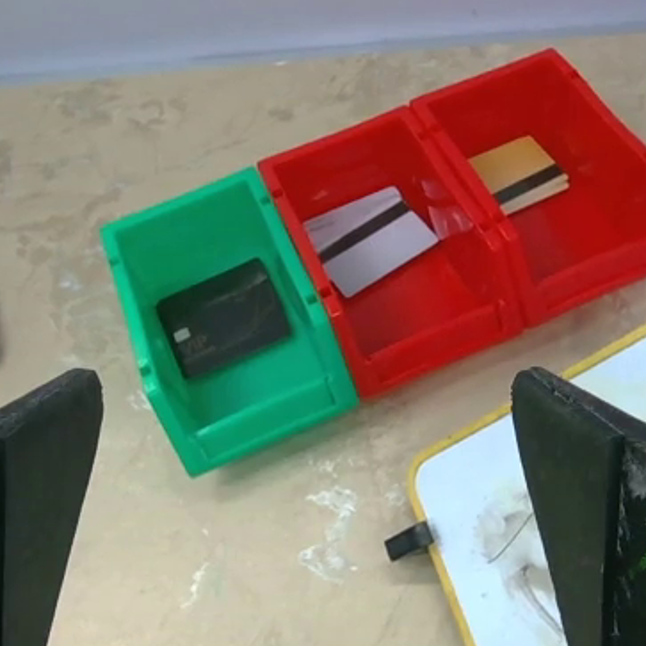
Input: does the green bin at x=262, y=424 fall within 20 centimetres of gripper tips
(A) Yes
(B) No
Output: B
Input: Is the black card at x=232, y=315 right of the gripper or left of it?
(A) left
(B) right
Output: A
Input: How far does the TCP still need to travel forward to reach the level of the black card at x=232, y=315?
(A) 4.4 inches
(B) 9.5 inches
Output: B
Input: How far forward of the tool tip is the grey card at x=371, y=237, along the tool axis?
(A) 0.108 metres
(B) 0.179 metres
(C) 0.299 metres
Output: C
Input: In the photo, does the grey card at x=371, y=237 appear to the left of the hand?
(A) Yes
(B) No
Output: B
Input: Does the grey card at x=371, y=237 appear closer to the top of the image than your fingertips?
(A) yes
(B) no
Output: A
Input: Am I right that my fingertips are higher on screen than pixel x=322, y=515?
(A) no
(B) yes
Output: B
